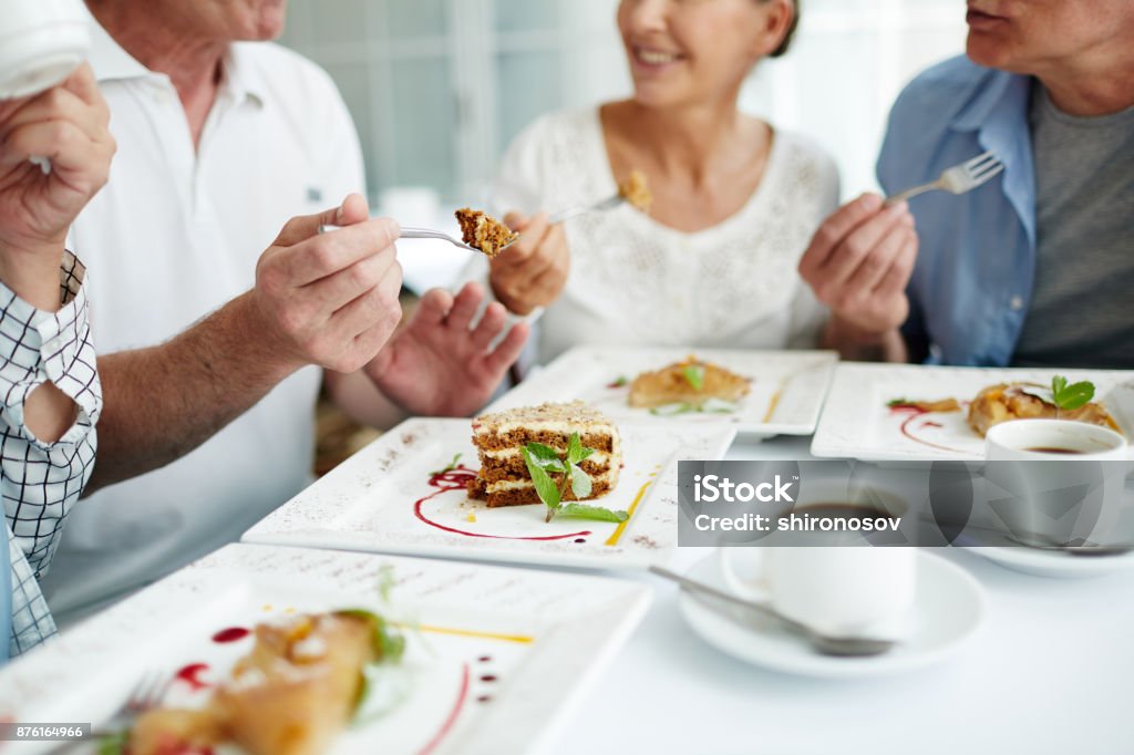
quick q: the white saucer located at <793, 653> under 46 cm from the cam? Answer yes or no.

No.

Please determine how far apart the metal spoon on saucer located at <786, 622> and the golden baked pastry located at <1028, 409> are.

35.5 cm.

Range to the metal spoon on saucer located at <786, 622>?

74.1 cm.

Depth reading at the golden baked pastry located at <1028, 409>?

101.3 cm.

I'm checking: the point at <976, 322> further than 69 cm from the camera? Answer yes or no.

Yes.

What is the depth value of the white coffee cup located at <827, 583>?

73.1 cm.

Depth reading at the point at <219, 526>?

120.5 cm.

